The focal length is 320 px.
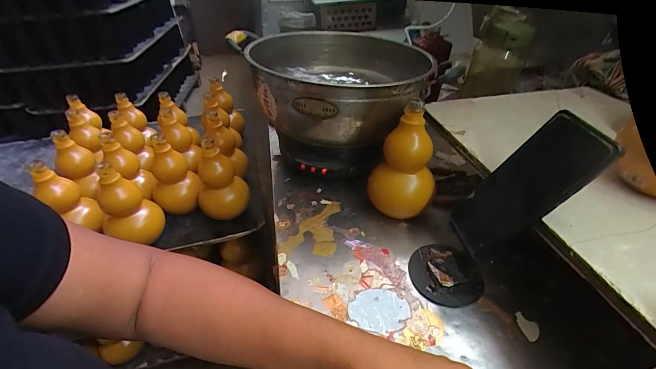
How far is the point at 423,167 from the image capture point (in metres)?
0.467

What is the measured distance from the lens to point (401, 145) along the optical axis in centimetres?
44.8

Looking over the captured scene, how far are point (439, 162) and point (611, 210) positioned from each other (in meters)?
0.316

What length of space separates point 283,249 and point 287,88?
0.222 metres

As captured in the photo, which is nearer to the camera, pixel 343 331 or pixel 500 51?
pixel 343 331

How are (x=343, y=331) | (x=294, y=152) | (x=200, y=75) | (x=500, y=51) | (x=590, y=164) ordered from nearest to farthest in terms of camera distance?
(x=343, y=331), (x=590, y=164), (x=294, y=152), (x=500, y=51), (x=200, y=75)

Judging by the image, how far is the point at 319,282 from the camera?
40.8 centimetres

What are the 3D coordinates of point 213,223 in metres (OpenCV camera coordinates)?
(-0.239, 0.081, 0.676)

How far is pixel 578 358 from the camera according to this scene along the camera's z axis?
339mm

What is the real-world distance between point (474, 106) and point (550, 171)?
0.241 m

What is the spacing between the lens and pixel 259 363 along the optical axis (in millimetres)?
267

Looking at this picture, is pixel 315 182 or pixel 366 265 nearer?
pixel 366 265

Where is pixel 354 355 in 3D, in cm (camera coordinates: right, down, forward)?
(1.8, 11.8, 22.3)

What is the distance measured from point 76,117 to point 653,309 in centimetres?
95.2

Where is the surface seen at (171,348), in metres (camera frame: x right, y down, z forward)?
(-0.140, 0.146, 0.289)

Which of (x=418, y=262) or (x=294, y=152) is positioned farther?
(x=294, y=152)

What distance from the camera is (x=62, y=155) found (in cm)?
63.5

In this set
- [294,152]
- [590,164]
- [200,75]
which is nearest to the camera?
[590,164]

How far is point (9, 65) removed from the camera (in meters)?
1.325

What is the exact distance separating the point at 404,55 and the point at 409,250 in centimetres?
33.9

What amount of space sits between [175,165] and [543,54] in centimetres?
101.8

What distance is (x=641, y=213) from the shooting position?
0.325 metres

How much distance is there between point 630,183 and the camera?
341mm
